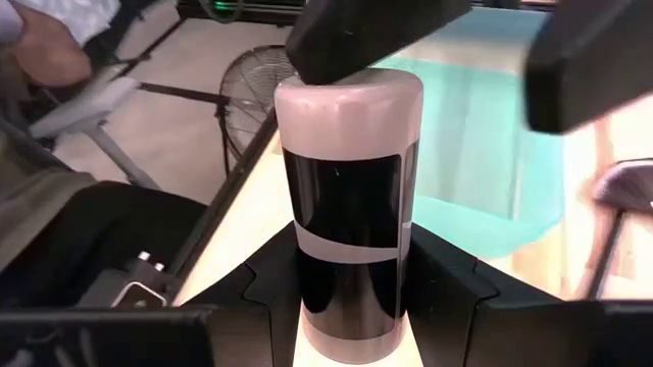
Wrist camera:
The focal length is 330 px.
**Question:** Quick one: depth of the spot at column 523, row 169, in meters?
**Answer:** about 0.296 meters

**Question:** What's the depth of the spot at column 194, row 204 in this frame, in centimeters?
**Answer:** about 51.9 centimeters

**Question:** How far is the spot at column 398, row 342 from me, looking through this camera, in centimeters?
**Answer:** about 9.6 centimeters

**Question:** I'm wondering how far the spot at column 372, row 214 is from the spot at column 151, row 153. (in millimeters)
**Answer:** about 1721 millimeters

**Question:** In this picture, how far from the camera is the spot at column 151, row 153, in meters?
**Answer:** about 1.572 meters

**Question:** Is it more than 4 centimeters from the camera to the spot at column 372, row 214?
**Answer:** yep

